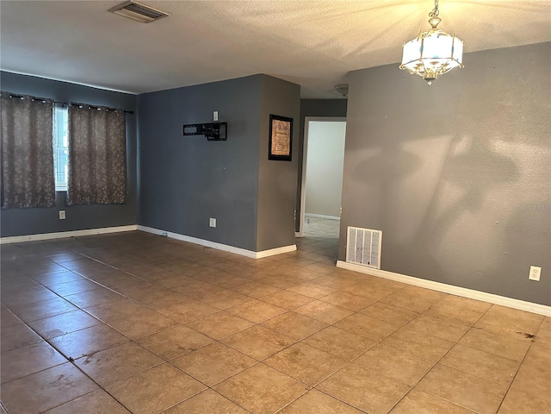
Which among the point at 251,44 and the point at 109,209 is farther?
the point at 109,209

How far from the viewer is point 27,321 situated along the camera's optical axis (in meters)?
2.63

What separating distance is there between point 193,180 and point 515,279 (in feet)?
13.3

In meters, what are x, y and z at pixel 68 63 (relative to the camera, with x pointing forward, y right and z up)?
(4.21, -2.36, 1.63)

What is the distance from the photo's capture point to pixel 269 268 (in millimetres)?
4199

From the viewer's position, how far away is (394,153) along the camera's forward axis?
3844 mm

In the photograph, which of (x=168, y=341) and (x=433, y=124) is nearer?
(x=168, y=341)

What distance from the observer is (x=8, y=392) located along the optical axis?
1820 millimetres

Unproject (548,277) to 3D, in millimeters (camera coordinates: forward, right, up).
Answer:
(3053, 2260, -580)

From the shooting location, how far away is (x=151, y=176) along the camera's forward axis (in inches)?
239

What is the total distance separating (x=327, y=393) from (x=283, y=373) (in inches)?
11.1

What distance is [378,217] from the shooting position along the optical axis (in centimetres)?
399

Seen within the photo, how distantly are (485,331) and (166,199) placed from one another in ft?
15.2

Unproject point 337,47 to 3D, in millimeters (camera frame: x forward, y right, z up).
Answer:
(3297, 557, 1426)

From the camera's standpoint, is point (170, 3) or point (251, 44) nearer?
point (170, 3)

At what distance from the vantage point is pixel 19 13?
2.75m

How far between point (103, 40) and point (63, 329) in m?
2.47

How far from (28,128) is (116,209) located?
1709 millimetres

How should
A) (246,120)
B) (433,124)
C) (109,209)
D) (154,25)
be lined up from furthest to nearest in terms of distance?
1. (109,209)
2. (246,120)
3. (433,124)
4. (154,25)

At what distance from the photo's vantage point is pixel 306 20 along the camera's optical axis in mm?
2715

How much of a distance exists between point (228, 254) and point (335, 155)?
467cm

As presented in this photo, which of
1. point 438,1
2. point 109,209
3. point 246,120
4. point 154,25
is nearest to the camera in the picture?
point 438,1

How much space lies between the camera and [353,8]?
8.13 feet
